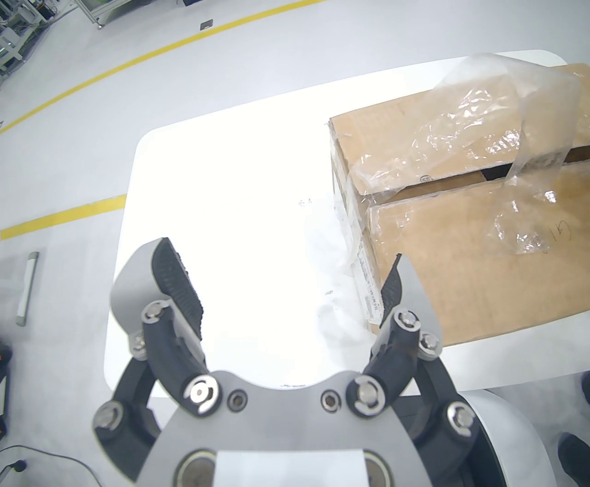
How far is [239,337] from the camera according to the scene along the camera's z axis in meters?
0.358

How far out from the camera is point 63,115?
1760 mm

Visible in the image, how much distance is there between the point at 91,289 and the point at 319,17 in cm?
232.2

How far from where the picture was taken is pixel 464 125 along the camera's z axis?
196 millimetres

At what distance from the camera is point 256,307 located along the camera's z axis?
367 millimetres

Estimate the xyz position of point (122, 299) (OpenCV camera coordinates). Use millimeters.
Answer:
(-66, 21, 86)

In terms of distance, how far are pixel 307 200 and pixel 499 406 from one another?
2.254ft

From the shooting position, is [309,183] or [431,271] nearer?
[431,271]

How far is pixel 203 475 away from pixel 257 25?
7.526 ft

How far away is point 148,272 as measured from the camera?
0.088 metres

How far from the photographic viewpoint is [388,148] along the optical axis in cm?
20.7

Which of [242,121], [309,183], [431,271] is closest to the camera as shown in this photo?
[431,271]

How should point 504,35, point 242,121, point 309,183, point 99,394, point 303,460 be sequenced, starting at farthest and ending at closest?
point 504,35 → point 99,394 → point 242,121 → point 309,183 → point 303,460

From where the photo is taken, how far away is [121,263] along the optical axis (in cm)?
45.1

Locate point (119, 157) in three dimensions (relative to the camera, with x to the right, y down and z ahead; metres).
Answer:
(-1.148, -0.601, 1.446)

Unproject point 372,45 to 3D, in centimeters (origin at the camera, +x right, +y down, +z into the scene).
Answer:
(53.3, -125.3, 130.2)

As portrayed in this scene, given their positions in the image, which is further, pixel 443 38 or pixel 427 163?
pixel 443 38

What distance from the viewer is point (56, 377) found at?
1.088 metres

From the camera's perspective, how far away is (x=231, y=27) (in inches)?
63.56

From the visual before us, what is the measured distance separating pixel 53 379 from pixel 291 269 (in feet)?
5.365

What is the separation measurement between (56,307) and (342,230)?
1.731 m

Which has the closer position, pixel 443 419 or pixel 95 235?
pixel 443 419

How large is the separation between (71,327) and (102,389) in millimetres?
408
